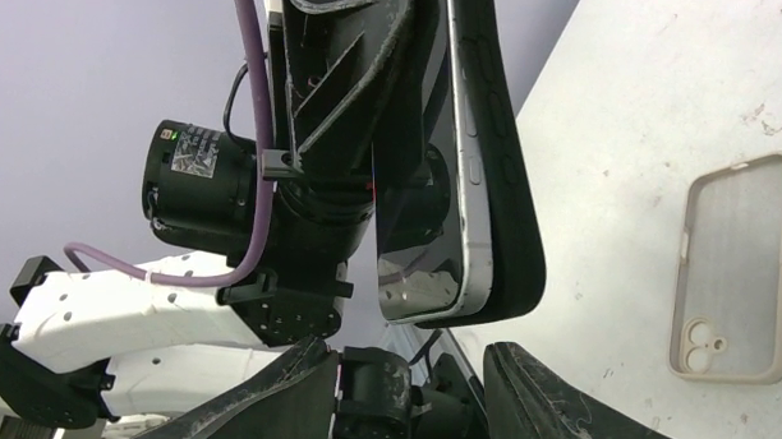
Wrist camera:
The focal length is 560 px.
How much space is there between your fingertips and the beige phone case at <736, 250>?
30.5cm
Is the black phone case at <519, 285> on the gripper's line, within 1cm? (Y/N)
N
